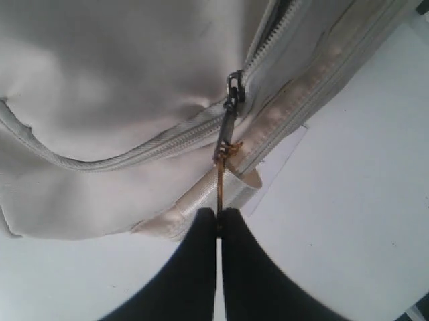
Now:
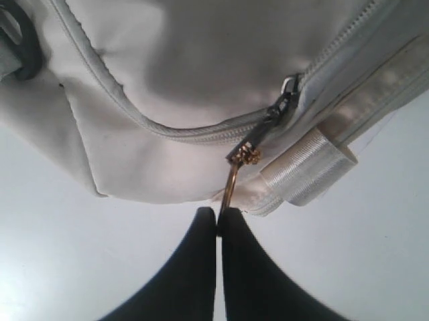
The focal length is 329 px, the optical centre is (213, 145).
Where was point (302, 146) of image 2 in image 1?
[210, 178]
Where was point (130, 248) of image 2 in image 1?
[67, 288]
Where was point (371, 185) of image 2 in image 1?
[289, 198]
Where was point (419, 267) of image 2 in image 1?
[338, 268]
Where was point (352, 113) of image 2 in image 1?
[248, 145]
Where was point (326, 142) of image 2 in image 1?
[229, 173]
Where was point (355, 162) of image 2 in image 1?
[258, 186]
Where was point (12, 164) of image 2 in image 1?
out of view
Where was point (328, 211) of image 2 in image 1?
[255, 226]
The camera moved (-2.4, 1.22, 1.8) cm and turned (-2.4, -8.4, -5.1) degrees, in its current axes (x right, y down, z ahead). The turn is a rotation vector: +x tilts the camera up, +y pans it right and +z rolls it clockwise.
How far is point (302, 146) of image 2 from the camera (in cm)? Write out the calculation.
Match in image 1: (210, 178)
Lens distortion: small
With the camera's turn undone = (210, 178) rotated by (2.4, 8.4, 5.1) degrees = (256, 166)
Shift in x = 256 - 302 = -46 px
Pixels from centre = 256 - 213 = 43 px
Depth = (focal length * move right - pixels from centre * move ahead) / shift = (329 * (-2.4) - 43 * 1.8) / (-46) = (-789.6 - 77.4) / (-46) = -867 / (-46) = 18.8 cm
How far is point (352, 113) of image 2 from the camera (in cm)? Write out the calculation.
Match in image 1: (248, 145)
Lens distortion: small
With the camera's turn undone = (248, 145) rotated by (2.4, 8.4, 5.1) degrees = (298, 136)
Shift in x = 298 - 352 = -54 px
Pixels from centre = 298 - 213 = 85 px
Depth = (focal length * move right - pixels from centre * move ahead) / shift = (329 * (-2.4) - 85 * 1.8) / (-54) = (-789.6 - 153) / (-54) = -942.6 / (-54) = 17.5 cm
